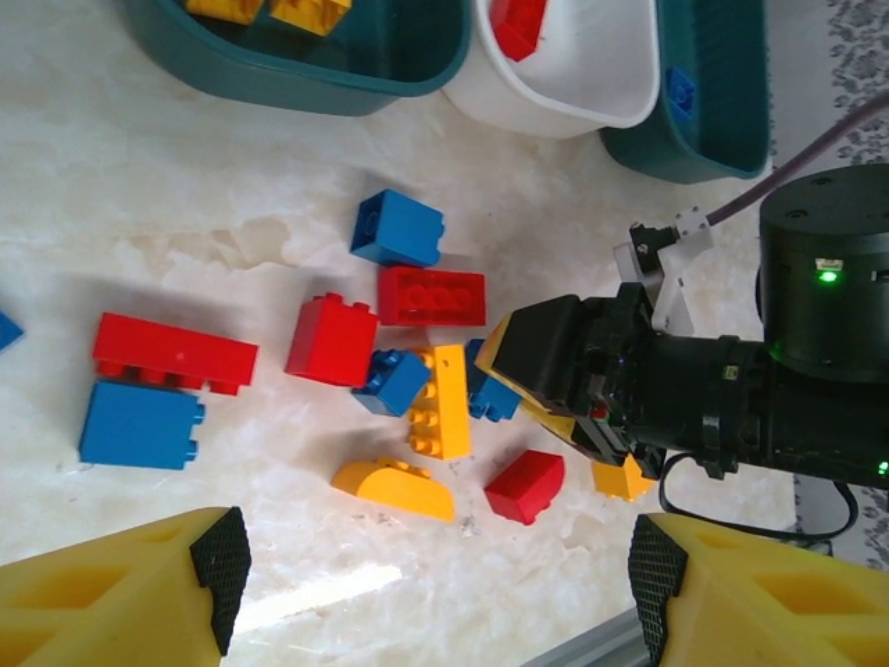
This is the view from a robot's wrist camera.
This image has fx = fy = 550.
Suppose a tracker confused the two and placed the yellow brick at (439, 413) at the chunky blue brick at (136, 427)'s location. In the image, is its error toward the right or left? left
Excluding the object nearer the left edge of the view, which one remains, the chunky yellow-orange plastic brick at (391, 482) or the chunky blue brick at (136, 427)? the chunky yellow-orange plastic brick
